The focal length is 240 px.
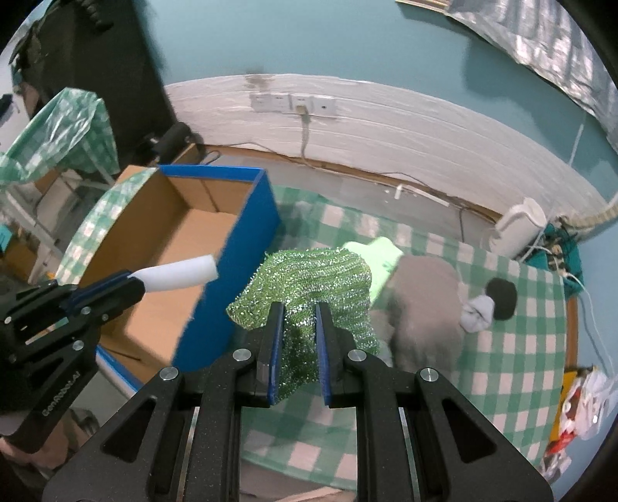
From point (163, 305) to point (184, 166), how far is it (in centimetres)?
23.1

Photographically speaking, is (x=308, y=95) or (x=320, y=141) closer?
(x=308, y=95)

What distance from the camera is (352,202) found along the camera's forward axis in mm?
884

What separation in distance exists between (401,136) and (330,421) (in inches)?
32.94

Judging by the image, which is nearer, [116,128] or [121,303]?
[121,303]

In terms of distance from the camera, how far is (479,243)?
74.9 centimetres

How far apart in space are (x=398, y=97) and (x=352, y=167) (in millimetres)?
375

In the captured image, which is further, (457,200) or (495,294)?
(457,200)

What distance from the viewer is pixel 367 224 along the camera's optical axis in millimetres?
366

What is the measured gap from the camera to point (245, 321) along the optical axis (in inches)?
5.03

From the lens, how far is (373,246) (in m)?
0.354

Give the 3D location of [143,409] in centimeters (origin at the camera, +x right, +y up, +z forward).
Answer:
(-4.7, -4.8, 4.9)

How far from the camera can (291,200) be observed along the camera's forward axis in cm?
40.5

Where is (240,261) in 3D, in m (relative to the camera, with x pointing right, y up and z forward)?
(-0.072, -0.013, 0.288)

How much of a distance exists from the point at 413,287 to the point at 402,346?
0.277 ft

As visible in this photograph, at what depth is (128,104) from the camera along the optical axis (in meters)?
0.696

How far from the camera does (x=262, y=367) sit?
0.235ft

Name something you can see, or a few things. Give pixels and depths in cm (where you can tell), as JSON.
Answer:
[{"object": "sparkly green cloth", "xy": [305, 282], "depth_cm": 12.8}, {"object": "bench", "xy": [502, 348]}]
